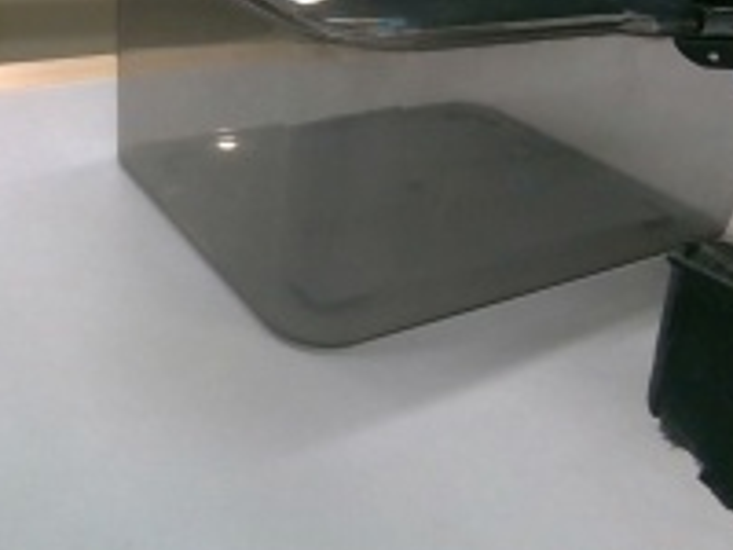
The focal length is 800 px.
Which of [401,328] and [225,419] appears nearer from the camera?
[225,419]

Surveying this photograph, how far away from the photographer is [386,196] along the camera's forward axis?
0.23 metres

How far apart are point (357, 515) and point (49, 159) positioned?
0.699 feet

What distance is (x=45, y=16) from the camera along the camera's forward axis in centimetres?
144.2

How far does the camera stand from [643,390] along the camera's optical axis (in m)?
0.27

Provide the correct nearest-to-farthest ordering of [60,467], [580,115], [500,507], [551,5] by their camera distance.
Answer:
[60,467], [500,507], [551,5], [580,115]

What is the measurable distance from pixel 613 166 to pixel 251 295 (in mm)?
131

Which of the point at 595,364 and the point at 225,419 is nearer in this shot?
the point at 225,419

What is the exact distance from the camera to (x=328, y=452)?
0.22 m

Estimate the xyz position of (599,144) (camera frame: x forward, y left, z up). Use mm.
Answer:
(277, -74, 43)

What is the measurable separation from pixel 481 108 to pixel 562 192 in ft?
0.19

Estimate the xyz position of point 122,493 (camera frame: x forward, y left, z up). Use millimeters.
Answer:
(191, 60, -54)

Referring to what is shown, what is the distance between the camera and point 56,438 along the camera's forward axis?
7.89 inches

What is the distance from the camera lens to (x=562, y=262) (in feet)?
0.99

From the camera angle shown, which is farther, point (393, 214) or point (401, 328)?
point (401, 328)

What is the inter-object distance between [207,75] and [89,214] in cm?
8.2

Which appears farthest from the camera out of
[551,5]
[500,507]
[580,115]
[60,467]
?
[580,115]

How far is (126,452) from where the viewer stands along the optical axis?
202 mm

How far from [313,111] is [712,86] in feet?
0.52

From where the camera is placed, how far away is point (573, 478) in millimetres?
228

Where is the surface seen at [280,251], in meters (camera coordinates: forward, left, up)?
(0.240, 0.027, 0.007)

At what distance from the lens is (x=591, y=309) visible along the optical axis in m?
0.30

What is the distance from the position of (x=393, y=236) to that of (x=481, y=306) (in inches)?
2.33
